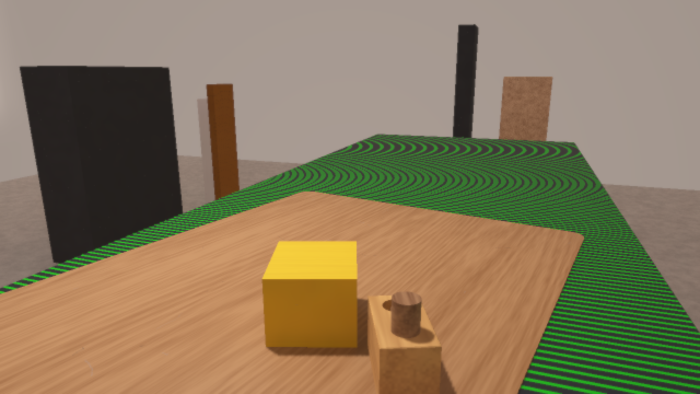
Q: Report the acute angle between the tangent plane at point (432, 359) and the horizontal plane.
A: 90°
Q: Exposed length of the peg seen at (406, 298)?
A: 2.0 centimeters
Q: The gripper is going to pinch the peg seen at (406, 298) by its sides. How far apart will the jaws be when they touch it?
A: 1.7 centimeters
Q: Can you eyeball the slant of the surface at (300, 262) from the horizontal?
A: 0°
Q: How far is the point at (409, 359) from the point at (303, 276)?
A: 9.0 centimeters
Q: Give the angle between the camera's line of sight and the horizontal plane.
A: 15°
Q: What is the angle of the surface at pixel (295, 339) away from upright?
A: 0°
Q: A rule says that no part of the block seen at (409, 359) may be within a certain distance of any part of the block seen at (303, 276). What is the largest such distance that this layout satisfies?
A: 0.7 centimeters
